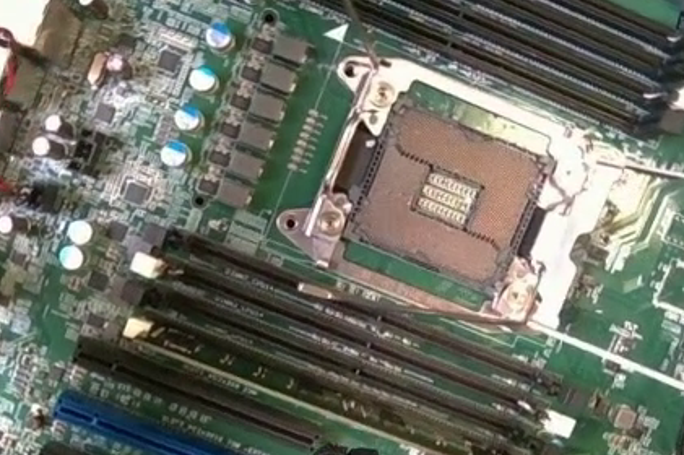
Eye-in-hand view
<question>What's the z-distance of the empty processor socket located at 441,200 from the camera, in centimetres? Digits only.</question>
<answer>22.1</answer>
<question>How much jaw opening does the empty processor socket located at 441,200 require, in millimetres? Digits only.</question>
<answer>57</answer>
